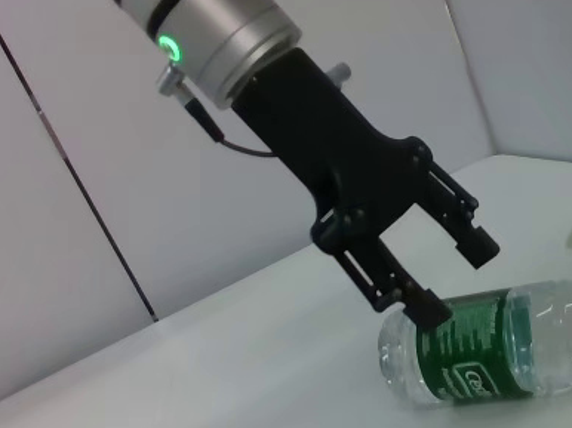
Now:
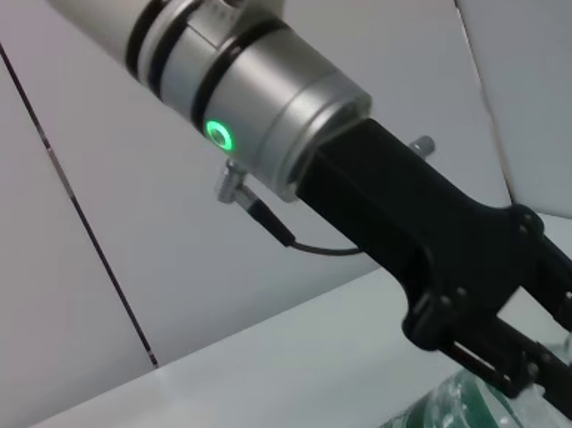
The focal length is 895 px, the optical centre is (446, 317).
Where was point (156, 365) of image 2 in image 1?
[155, 318]
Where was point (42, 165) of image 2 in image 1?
[34, 128]
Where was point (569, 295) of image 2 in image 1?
moved
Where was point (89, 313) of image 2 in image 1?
[88, 271]
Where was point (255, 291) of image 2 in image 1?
[247, 244]
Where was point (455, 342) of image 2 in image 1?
moved
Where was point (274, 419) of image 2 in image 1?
[276, 357]
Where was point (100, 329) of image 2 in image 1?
[99, 287]
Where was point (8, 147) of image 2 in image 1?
[0, 112]
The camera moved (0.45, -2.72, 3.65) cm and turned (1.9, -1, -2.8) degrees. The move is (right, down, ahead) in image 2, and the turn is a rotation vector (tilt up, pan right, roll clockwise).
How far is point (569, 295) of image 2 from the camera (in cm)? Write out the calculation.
Match in image 1: it moved, so can't triangulate
Depth by eye ≈ 37.5 cm
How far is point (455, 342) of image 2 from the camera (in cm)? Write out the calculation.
Match in image 1: it moved, so can't triangulate
Depth by eye ≈ 33.2 cm
